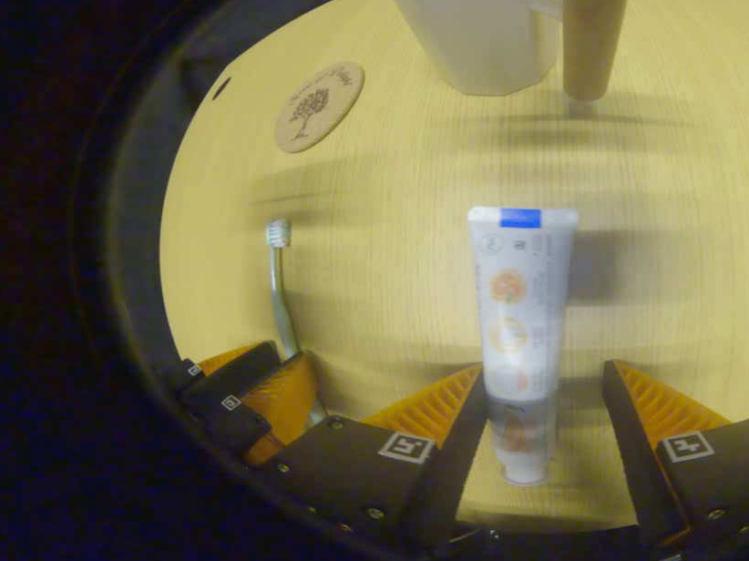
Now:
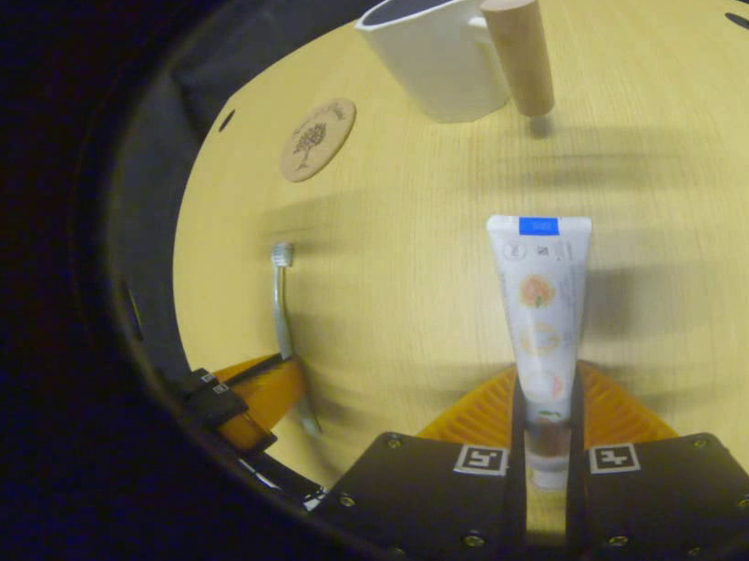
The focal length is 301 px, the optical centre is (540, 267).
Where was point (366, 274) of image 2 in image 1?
[376, 262]
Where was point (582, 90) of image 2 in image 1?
[624, 73]
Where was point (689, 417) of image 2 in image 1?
hidden
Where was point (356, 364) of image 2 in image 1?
[365, 359]
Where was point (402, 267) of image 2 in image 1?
[418, 255]
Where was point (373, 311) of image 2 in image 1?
[384, 303]
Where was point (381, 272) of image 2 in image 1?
[393, 260]
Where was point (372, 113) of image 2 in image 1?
[383, 78]
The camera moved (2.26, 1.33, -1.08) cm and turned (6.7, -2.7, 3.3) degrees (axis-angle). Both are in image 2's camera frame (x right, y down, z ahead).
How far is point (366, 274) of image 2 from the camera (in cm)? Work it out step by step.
Same point in image 1: (376, 262)
Lens distortion: too large to triangulate
Depth ≈ 15.3 cm
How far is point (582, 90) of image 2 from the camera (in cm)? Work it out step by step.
Same point in image 1: (624, 73)
Lens distortion: too large to triangulate
Depth ≈ 16.5 cm
